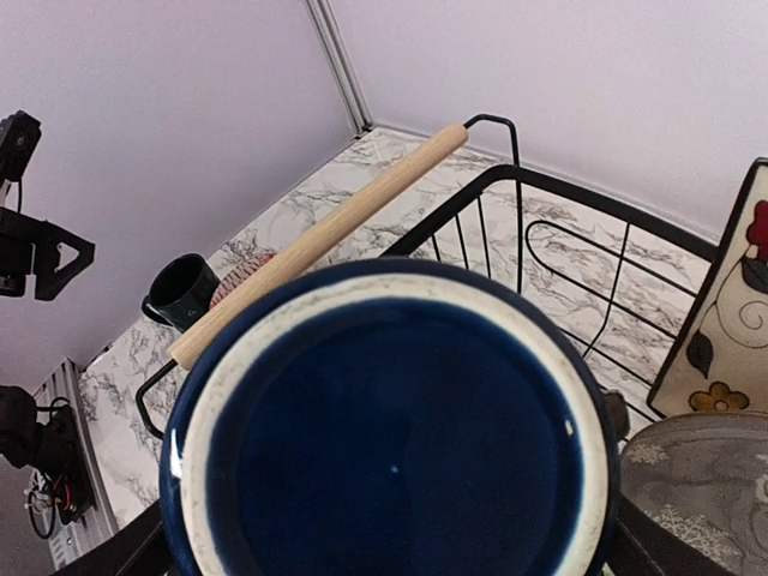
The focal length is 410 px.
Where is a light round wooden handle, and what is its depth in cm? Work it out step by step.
Location: (316, 243)
Opposite edges: (308, 230), (326, 252)
Apparent size = √((326 - 308)² + (252 - 230)²) = 28 px
Physical size ≈ 1.7 cm
Distance = focal length · physical size / apparent size = 410 · 1.7 / 28 = 24.9 cm
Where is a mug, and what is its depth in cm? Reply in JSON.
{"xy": [163, 306], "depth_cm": 45.0}
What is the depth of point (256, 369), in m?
0.068
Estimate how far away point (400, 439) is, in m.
0.076
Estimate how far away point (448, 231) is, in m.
0.504
